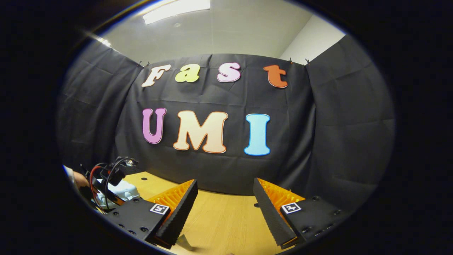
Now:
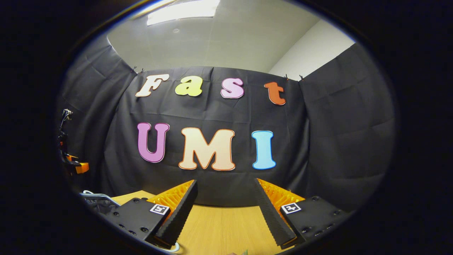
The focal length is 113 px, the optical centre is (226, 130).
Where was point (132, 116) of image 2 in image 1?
[139, 104]
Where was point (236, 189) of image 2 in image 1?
[226, 173]
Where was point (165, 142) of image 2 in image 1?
[163, 124]
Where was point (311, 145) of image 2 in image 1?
[315, 133]
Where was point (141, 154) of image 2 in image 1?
[144, 136]
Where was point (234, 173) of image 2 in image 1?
[225, 157]
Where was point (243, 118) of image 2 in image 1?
[238, 101]
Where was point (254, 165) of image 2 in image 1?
[246, 149]
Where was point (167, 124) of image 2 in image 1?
[165, 108]
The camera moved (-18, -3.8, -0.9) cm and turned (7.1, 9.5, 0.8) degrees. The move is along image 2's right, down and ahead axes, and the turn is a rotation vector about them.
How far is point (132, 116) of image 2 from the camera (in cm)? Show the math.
Same point in image 1: (139, 104)
Lens distortion: too large to triangulate
Estimated depth ≈ 70.6 cm
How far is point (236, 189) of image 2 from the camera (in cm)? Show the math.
Same point in image 1: (226, 173)
Lens distortion: too large to triangulate
Estimated depth ≈ 66.9 cm
